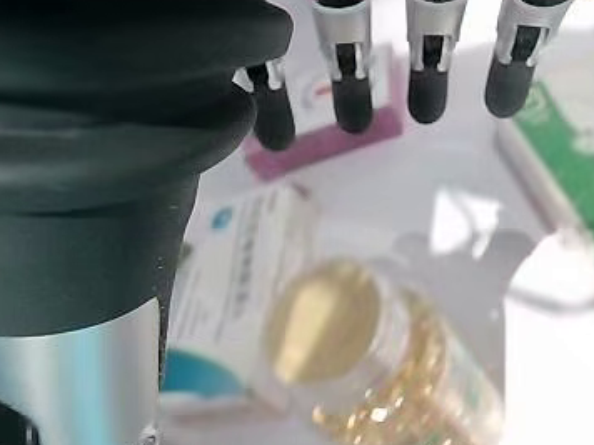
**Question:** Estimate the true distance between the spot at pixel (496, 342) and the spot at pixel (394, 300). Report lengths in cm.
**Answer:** 6.4cm

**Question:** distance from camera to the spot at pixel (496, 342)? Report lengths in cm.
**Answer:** 19.6cm

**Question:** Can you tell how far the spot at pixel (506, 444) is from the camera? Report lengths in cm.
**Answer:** 17.2cm

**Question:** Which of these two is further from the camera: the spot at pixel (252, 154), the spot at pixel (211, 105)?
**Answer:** the spot at pixel (252, 154)

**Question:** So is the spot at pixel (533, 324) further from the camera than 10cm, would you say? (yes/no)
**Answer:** yes

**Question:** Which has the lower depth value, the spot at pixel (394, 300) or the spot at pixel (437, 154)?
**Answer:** the spot at pixel (394, 300)

